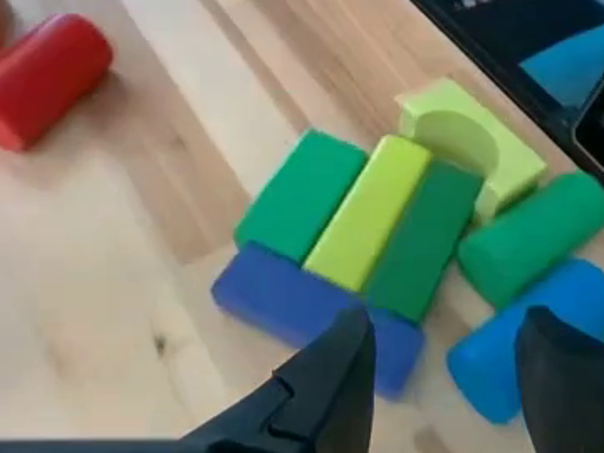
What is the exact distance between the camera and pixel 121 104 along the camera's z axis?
264 millimetres

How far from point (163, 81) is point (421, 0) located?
0.494 ft

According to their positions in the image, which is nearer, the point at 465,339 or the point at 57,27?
the point at 465,339

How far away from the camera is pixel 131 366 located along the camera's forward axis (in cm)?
19.8

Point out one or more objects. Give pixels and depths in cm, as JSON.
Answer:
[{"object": "red cylinder", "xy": [32, 83], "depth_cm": 24.0}]

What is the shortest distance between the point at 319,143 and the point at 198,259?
6.8 cm

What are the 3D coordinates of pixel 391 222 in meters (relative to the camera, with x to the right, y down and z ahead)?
(0.036, -0.002, 0.211)

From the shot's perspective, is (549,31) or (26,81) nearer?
(26,81)

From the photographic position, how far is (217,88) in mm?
270

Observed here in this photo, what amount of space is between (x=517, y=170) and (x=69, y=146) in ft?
0.62

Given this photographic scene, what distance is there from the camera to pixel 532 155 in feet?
0.68

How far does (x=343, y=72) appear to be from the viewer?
0.28 metres

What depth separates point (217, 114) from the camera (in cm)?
26.0

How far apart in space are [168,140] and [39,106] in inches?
1.97

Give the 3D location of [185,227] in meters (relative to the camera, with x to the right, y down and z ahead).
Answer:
(-0.045, 0.001, 0.228)

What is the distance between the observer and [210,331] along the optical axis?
204mm

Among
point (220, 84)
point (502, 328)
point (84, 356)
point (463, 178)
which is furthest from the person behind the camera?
point (220, 84)

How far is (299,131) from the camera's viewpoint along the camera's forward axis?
0.836 feet
